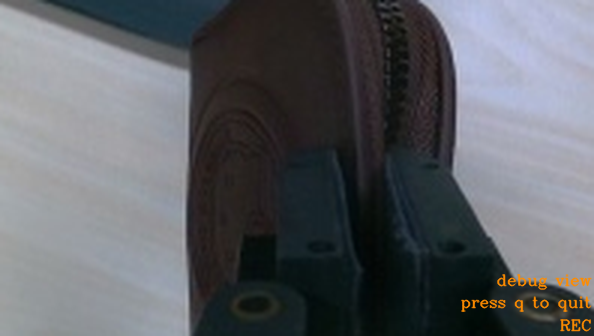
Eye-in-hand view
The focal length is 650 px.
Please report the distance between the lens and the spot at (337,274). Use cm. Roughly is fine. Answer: Around 8cm
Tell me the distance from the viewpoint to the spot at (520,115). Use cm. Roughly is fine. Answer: Around 25cm
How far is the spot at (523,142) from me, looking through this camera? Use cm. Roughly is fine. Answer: Around 25cm
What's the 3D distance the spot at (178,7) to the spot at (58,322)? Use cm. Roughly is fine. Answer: Around 14cm
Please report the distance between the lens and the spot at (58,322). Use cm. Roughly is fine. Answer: Around 27cm
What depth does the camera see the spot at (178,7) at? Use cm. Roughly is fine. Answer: Around 25cm
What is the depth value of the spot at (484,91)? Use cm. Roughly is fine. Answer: Around 25cm
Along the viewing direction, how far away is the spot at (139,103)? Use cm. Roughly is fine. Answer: Around 26cm
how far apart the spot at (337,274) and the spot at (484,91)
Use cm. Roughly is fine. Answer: Around 19cm
